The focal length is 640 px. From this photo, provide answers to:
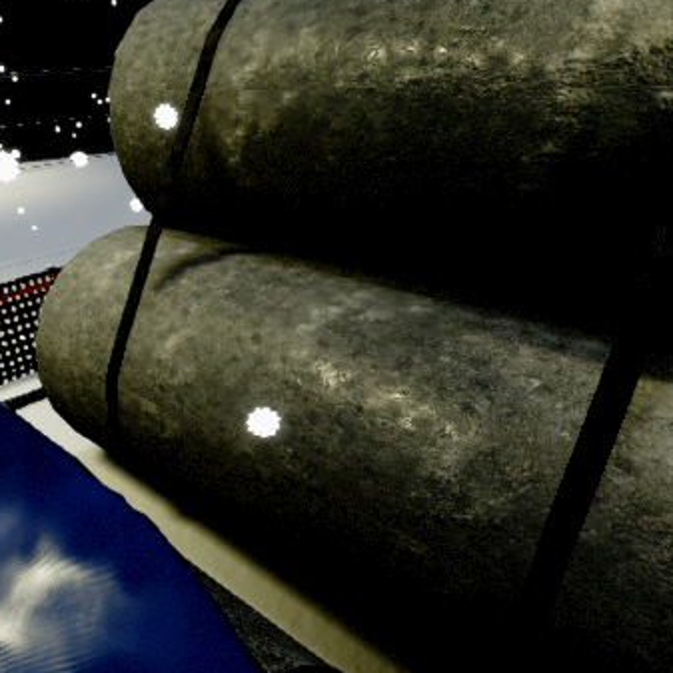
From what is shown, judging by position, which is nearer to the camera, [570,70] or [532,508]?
[532,508]

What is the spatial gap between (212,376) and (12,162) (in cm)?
164

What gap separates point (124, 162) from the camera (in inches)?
209

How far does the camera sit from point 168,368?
4039 millimetres

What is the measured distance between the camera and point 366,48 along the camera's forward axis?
3636mm

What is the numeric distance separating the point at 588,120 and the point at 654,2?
0.47 meters

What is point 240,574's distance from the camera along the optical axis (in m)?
4.28

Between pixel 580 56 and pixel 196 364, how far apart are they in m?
2.52

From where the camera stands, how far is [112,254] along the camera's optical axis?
5020 mm

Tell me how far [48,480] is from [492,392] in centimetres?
189

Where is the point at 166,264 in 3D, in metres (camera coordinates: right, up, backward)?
(-1.24, 0.50, -4.64)

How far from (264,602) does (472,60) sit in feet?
11.0

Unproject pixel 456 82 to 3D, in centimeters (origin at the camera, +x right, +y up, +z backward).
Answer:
(56, 120, -326)

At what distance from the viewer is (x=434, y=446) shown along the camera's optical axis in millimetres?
2890

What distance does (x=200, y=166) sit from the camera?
4.68 m

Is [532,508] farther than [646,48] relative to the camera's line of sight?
No

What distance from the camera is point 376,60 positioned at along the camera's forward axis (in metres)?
3.58

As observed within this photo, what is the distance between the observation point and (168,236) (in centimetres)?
514

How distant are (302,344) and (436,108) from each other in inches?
53.9

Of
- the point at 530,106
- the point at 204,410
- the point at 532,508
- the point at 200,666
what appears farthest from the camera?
the point at 204,410

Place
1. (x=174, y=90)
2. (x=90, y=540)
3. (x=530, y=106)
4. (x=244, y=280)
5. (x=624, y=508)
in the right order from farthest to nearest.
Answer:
(x=174, y=90) > (x=244, y=280) > (x=530, y=106) > (x=624, y=508) > (x=90, y=540)

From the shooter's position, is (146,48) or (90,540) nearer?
(90,540)

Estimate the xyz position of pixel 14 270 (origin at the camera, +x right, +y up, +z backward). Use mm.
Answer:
(-5562, 1094, -10870)
